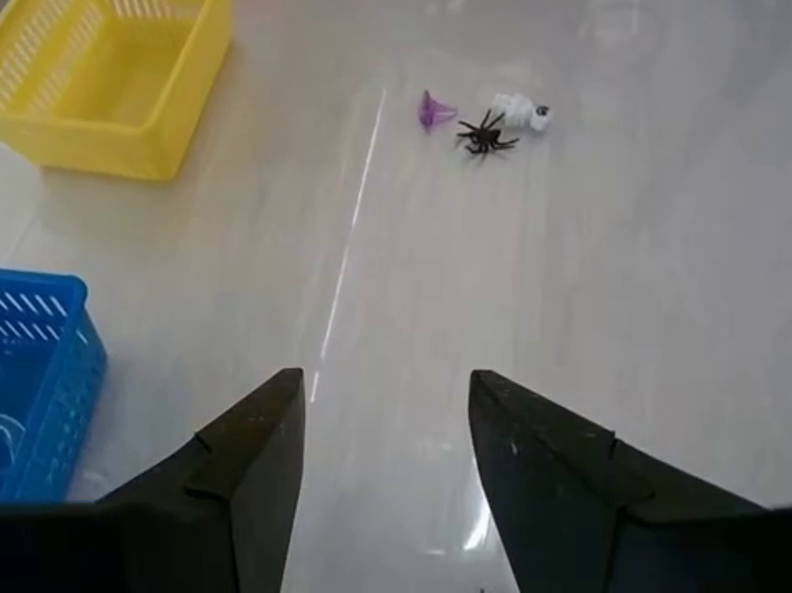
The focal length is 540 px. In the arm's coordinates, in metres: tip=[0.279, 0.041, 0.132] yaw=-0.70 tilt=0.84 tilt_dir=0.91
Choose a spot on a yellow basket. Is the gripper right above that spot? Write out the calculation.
Yellow basket: at (89, 75)
Going straight down, the gripper lands at: (379, 495)
Gap right in the image ≈ -0.176 m
Gap up in the image ≈ 0.253 m
Image right, in the arm's axes = (cos(yaw), sin(yaw)) = (cos(-0.70), sin(-0.70)) = (0.765, -0.644)
Image up, in the arm's axes = (-sin(yaw), cos(yaw)) = (0.644, 0.765)
Move = gap right × image right + gap up × image up = -0.176 × (0.765, -0.644) + 0.253 × (0.644, 0.765) = (0.028, 0.307) m
Goal = tip + move = (0.279, 0.041) + (0.028, 0.307) = (0.307, 0.348) m
Distance to move = √(0.028² + 0.307²) = 0.308 m
Lined up (within 0.02 m)? 0.308 ≥ 0.02, so no
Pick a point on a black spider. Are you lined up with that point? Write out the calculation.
Black spider: at (481, 135)
Going straight down, the gripper lands at: (379, 495)
Gap right in the image ≈ 0.066 m
Gap up in the image ≈ 0.195 m
Image right, in the arm's axes = (cos(yaw), sin(yaw)) = (cos(-0.70), sin(-0.70)) = (0.765, -0.644)
Image up, in the arm's axes = (-sin(yaw), cos(yaw)) = (0.644, 0.765)
Move = gap right × image right + gap up × image up = 0.066 × (0.765, -0.644) + 0.195 × (0.644, 0.765) = (0.176, 0.107) m
Goal = tip + move = (0.279, 0.041) + (0.176, 0.107) = (0.455, 0.148) m
Distance to move = √(0.176² + 0.107²) = 0.206 m
Lined up (within 0.02 m)? 0.206 ≥ 0.02, so no
